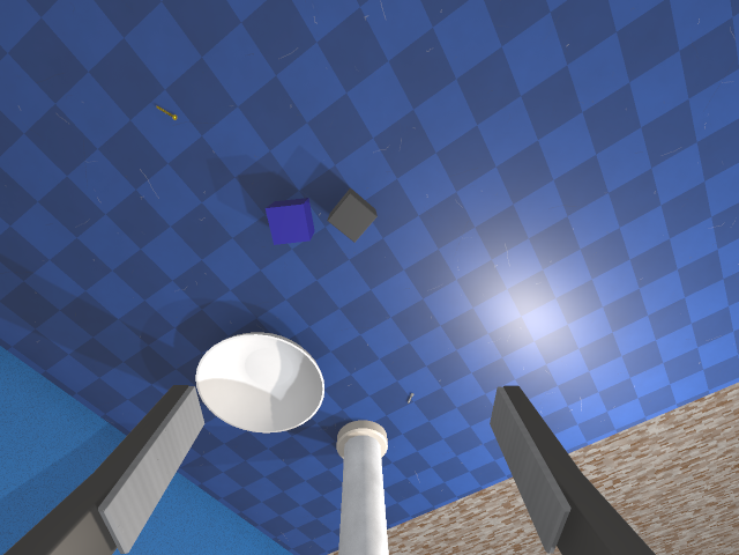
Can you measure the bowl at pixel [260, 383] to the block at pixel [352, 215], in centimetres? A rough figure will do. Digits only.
32
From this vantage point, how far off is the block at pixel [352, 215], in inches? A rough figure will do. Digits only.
14
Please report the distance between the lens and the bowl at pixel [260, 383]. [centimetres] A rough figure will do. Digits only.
50
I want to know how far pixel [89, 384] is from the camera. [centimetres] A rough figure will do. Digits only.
50
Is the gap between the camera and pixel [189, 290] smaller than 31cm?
no
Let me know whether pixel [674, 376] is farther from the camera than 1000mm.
no
